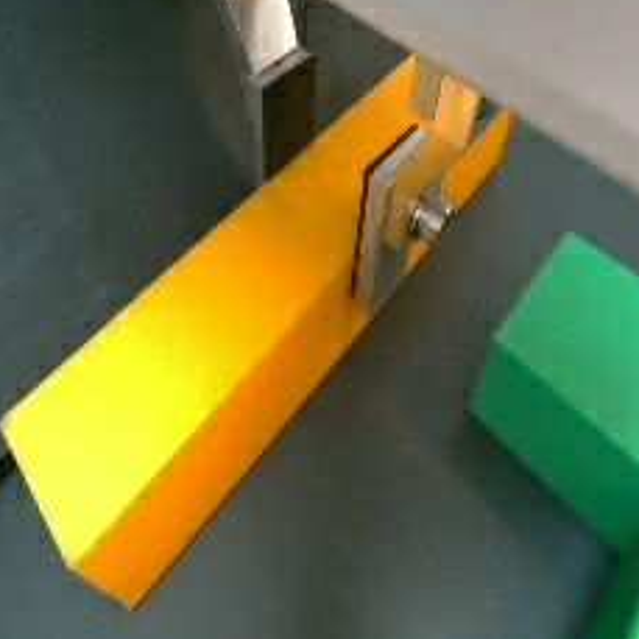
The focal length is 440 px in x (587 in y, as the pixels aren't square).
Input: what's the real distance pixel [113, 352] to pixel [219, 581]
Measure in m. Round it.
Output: 0.06
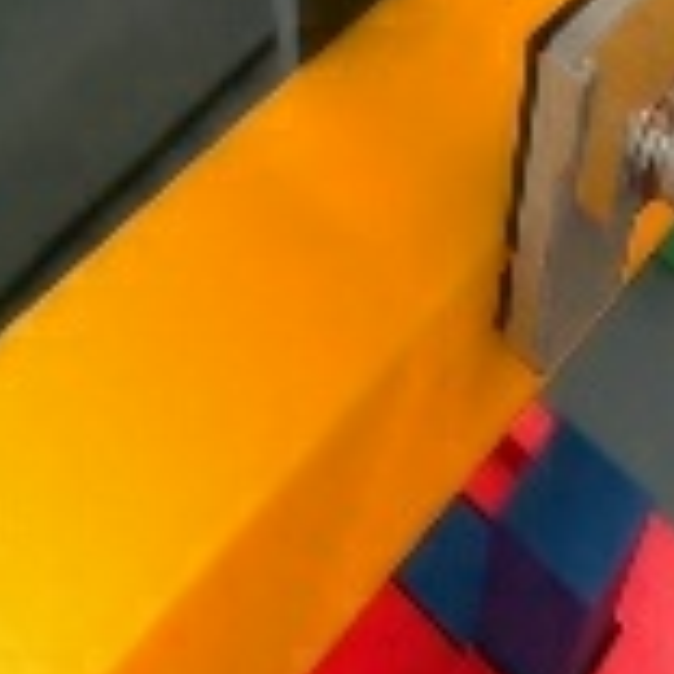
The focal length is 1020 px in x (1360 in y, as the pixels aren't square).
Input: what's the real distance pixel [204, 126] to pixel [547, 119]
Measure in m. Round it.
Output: 0.36
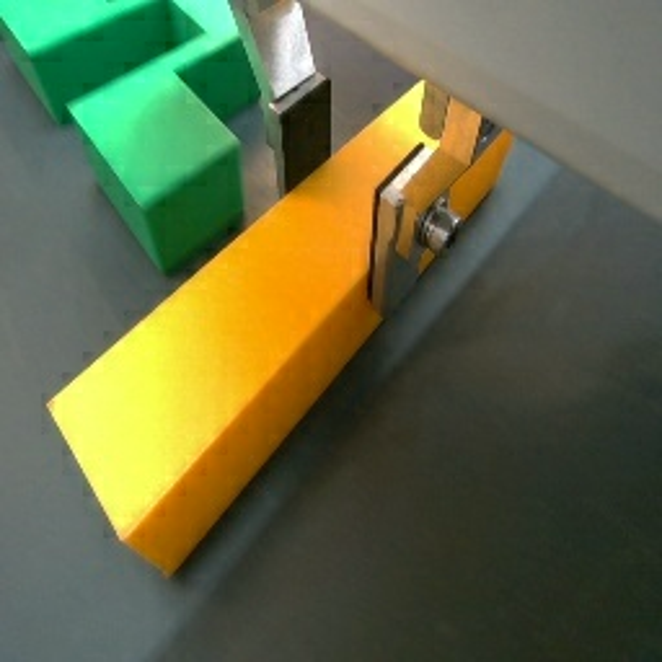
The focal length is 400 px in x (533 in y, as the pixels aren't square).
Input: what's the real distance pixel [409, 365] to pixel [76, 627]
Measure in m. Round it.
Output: 0.13
